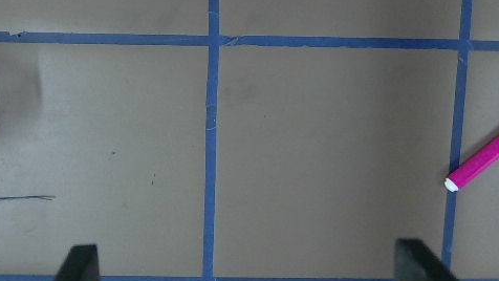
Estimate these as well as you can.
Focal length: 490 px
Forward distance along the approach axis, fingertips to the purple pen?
0.300 m

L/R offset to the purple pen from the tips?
0.233 m right

